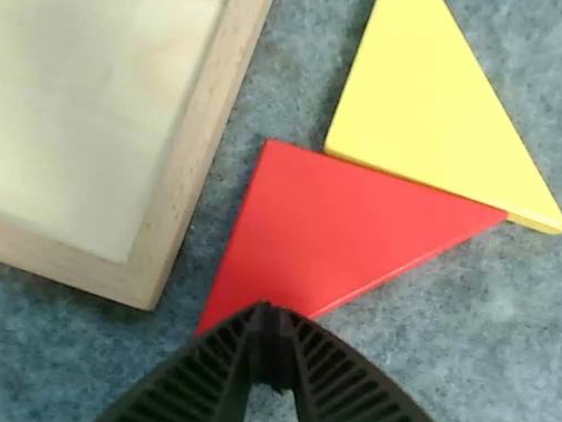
From where the picture was taken, the spot at (375, 379) is about 9.4 centimeters away.
From where the picture was taken, the spot at (497, 60) is about 14.6 centimeters away.
The z-distance from the camera to the spot at (122, 132) is 14.3 centimeters.
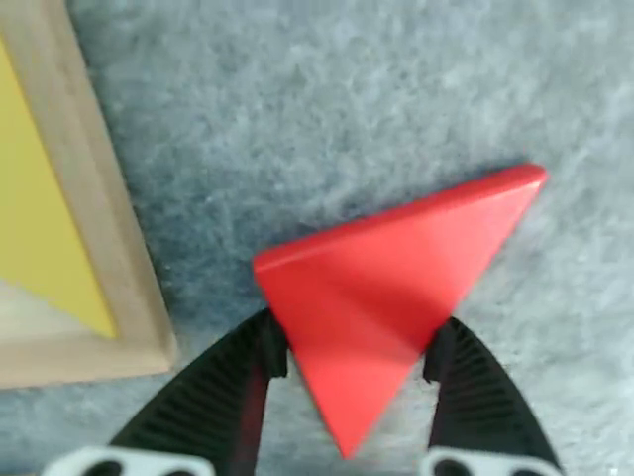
From where the picture was taken, the spot at (461, 111) is about 9.5 centimeters away.
From where the picture was taken, the spot at (149, 121) is about 9.7 centimeters away.
The z-distance from the camera to the spot at (355, 415) is 12.5 centimeters.
